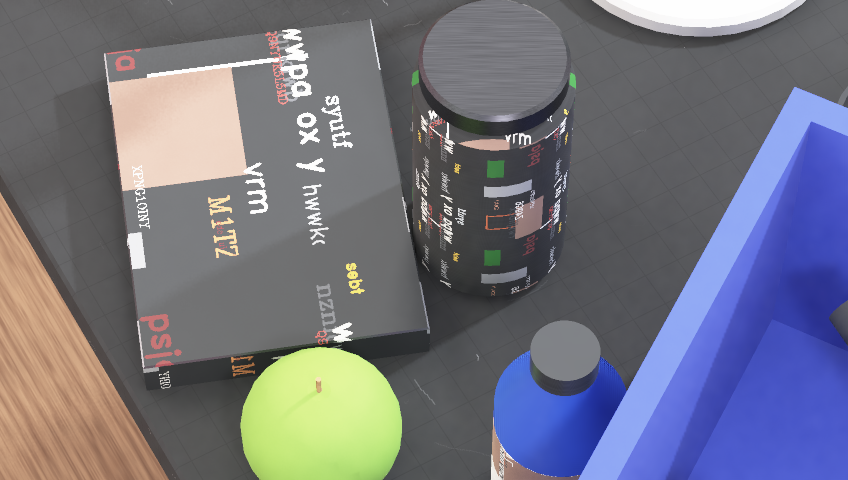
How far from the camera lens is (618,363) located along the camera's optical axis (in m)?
1.37

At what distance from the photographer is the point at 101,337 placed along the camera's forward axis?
1.38m

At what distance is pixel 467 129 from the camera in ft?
4.19

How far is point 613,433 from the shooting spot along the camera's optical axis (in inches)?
45.61

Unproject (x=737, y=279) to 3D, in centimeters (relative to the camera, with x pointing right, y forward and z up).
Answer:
(13.6, 123.0, -1.7)

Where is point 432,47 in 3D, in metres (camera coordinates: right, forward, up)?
(0.004, 1.289, 0.088)

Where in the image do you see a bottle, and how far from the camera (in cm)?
(553, 406), 121.8 cm

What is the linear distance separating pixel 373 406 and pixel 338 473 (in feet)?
0.11

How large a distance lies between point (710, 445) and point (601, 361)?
129mm

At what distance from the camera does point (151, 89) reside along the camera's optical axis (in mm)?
1435

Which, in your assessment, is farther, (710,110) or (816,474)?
(710,110)

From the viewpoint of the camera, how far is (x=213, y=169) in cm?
140.9

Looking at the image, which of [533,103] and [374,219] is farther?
[374,219]

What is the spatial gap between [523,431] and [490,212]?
0.445 feet

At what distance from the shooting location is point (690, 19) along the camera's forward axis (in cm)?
147.0

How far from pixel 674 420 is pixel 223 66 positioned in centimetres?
34.6

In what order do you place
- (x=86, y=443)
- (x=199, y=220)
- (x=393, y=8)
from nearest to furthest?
(x=199, y=220) → (x=393, y=8) → (x=86, y=443)

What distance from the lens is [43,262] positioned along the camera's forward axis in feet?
4.70
